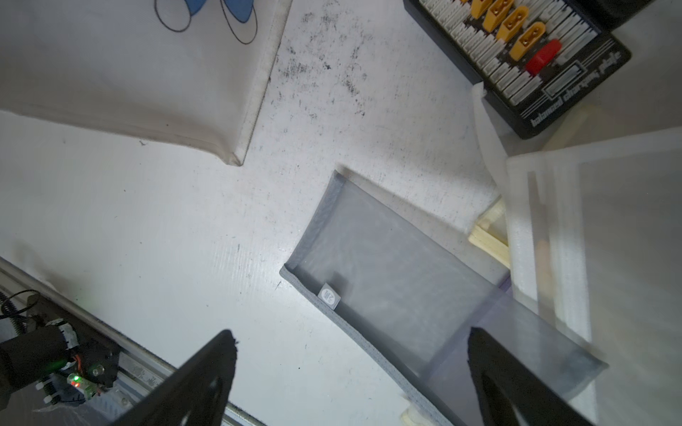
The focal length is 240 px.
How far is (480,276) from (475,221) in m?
0.043

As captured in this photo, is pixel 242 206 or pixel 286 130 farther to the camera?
pixel 242 206

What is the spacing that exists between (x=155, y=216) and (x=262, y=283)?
0.173m

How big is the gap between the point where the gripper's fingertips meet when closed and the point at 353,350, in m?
0.165

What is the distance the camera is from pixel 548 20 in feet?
0.529

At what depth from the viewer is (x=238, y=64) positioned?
0.708 feet

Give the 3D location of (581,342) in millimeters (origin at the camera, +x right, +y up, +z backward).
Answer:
(180, -96, -182)

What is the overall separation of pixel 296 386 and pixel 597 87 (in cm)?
36.2

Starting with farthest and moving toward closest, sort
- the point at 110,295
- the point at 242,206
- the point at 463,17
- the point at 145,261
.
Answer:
the point at 110,295 → the point at 145,261 → the point at 242,206 → the point at 463,17

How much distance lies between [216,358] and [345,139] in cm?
18.4

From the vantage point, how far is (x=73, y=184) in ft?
1.162

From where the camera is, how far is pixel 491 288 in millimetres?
198

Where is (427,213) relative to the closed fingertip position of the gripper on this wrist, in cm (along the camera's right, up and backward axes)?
(7.0, 4.6, -11.4)

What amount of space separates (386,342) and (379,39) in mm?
258

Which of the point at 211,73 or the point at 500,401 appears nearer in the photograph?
the point at 500,401

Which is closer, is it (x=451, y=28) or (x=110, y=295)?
(x=451, y=28)

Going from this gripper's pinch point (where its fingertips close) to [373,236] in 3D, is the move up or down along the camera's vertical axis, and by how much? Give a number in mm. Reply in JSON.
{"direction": "up", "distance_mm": 26}

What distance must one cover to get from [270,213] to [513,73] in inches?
9.32

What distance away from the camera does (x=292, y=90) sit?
0.237m

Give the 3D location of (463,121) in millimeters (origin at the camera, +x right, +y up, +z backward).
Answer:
(95, 66, -194)

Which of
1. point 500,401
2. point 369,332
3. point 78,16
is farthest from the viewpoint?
point 369,332

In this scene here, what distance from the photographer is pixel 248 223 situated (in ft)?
0.867

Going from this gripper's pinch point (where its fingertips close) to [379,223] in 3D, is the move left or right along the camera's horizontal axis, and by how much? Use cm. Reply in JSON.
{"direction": "right", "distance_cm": 3.0}

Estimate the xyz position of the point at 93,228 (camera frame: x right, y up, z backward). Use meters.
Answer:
(-0.370, -0.026, -0.347)

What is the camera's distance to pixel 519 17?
0.532 feet

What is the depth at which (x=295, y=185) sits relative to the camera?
244 mm

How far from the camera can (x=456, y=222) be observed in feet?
0.666
